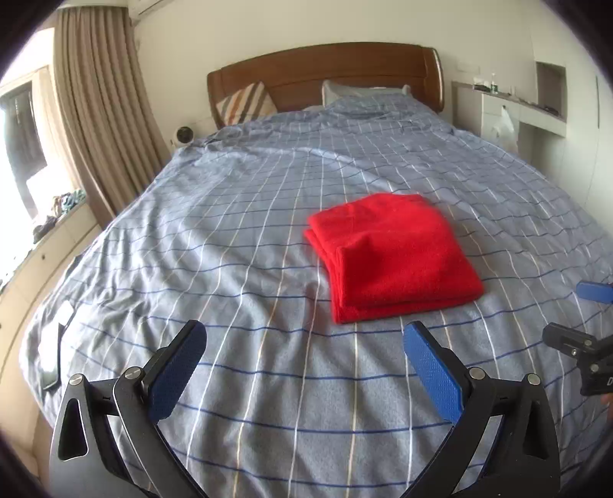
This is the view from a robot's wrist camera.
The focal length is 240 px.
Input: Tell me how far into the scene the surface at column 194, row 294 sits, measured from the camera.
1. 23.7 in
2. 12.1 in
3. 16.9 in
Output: 2. 12.1 in
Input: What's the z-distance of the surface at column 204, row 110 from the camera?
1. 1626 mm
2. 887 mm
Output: 1. 1626 mm
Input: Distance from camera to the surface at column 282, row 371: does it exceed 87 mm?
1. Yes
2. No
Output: 1. Yes
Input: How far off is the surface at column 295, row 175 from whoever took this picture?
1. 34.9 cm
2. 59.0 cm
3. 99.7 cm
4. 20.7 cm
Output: 2. 59.0 cm
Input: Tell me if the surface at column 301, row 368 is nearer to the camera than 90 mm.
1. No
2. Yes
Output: 1. No
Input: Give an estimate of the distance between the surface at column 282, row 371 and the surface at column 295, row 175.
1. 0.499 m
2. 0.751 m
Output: 1. 0.499 m
